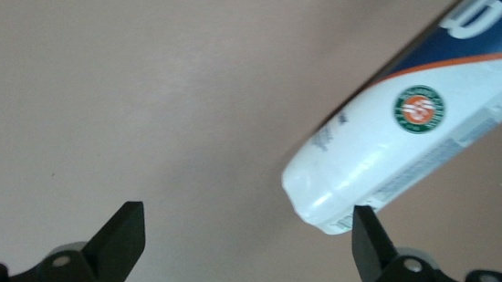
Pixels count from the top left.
the can at pixel 488,59 left/right from fingers = Right by 5in.
fingers-to-can at pixel 488,59 vertical offset, gripper frame = Up by 3in.
